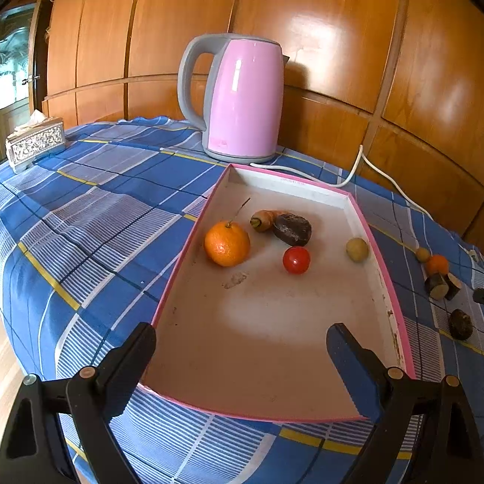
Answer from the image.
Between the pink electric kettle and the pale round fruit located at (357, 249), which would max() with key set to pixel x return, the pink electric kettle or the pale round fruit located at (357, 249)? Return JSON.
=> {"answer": "the pale round fruit"}
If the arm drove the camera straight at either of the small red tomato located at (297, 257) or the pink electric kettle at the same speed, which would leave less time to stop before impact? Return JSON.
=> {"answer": "the small red tomato"}
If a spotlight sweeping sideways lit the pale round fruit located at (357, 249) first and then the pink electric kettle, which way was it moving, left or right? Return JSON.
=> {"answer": "left"}
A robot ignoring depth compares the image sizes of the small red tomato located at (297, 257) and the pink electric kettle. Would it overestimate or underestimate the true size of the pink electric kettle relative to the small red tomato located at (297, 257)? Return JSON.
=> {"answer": "underestimate"}
